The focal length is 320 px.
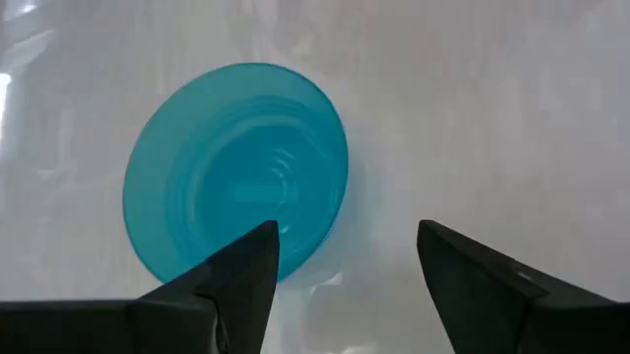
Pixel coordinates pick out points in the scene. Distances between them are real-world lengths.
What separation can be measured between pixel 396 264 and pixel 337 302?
34 mm

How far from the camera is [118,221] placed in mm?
203

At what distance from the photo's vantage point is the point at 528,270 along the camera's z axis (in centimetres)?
6.9

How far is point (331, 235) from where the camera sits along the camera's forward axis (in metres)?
0.163

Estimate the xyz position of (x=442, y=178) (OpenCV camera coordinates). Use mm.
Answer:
(63, 1, 156)

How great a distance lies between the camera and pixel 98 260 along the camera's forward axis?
19.9 cm

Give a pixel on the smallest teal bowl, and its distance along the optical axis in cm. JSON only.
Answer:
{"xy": [236, 169], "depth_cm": 18.6}

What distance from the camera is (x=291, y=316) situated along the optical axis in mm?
157

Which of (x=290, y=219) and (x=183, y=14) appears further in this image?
(x=183, y=14)

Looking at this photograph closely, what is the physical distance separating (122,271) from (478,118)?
0.218m

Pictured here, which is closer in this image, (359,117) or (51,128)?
(359,117)

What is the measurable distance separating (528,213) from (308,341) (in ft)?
0.384

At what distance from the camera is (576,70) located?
154mm

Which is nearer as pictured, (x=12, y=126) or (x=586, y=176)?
(x=586, y=176)

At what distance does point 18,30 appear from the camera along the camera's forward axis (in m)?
0.304

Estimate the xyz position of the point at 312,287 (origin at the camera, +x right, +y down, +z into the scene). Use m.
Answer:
(-0.001, 0.055, 0.158)

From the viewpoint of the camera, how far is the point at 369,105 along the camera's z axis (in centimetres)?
17.9

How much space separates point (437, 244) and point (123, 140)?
21.8 cm
